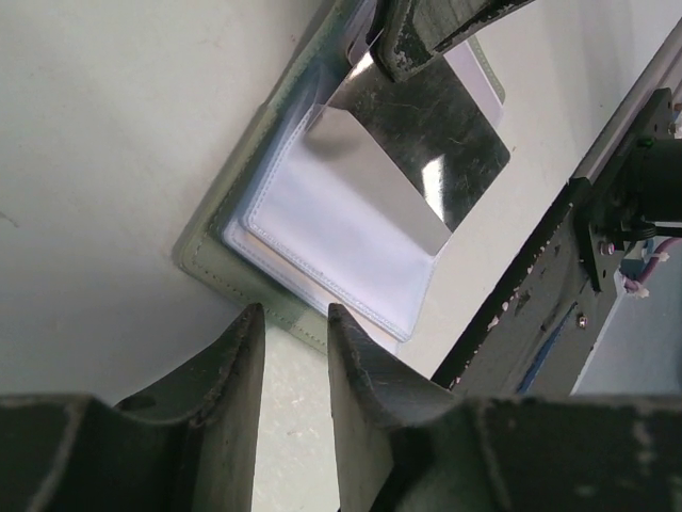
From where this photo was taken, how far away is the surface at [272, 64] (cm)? Somewhere near 14.7 centimeters.
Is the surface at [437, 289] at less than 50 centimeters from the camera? yes
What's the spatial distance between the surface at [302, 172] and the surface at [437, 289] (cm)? Approximately 10.4 centimeters.
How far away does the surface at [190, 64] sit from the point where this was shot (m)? 0.127 meters or so.
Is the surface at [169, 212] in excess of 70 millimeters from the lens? yes
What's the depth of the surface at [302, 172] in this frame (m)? Somewhere near 0.149 meters.
